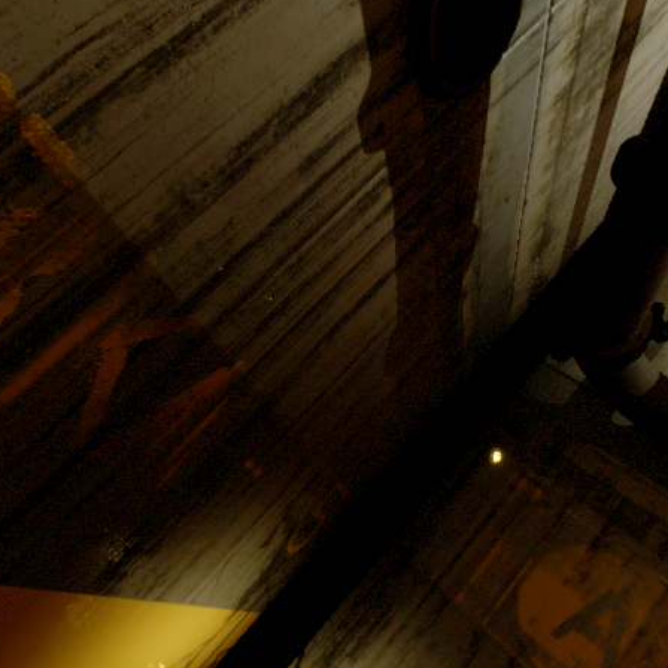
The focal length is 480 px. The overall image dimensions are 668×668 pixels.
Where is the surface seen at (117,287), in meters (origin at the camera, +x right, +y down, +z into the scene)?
(-0.78, -0.16, 1.73)

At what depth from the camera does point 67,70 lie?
133 cm

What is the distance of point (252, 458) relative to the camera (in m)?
2.98

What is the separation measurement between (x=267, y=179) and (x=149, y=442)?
131 cm

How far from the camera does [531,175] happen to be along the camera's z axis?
12.6 ft

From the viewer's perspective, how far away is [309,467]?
3.64 m

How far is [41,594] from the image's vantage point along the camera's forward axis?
2.21 metres

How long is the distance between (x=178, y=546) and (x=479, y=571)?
121 inches

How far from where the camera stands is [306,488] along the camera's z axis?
12.5ft

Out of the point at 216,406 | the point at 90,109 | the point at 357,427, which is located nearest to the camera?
the point at 90,109

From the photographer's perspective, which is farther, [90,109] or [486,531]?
[486,531]

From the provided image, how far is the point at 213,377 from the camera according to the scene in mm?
2343

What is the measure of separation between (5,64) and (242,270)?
3.47 ft

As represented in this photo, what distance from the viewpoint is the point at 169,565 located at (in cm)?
290

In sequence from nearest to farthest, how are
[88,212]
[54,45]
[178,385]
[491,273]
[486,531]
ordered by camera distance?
[54,45], [88,212], [178,385], [491,273], [486,531]

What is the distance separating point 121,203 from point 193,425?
1.20m

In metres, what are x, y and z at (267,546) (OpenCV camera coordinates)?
(-0.55, 1.77, 3.83)

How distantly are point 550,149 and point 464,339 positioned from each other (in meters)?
1.76

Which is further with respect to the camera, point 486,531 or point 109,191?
point 486,531

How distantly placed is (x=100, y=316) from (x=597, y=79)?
401 cm

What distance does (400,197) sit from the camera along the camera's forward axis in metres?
2.72

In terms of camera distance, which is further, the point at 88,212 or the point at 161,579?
the point at 161,579

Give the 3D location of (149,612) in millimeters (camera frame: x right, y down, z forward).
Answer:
(-1217, 1835, 3012)
